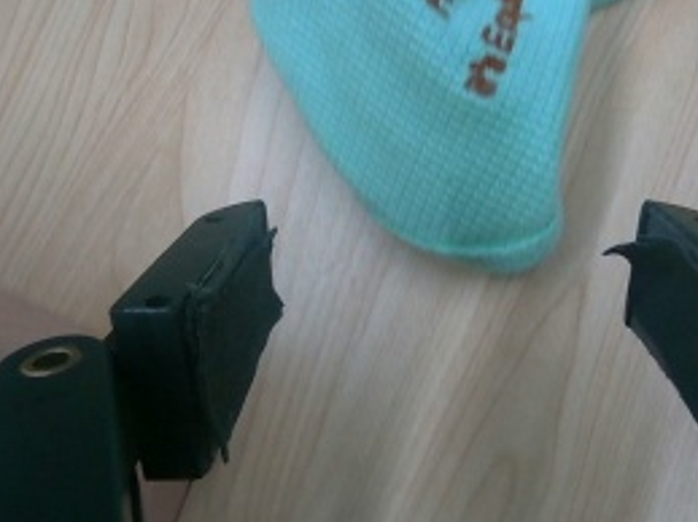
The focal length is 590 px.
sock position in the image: (446, 90)
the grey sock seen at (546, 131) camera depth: Not in the image
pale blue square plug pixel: Not in view
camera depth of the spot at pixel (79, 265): 19.5 centimetres
